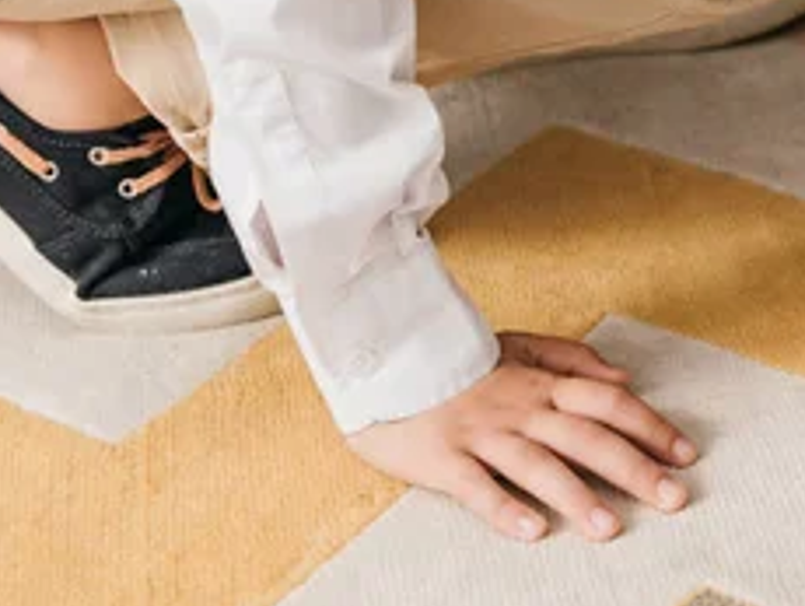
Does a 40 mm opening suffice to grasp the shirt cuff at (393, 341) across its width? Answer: No.
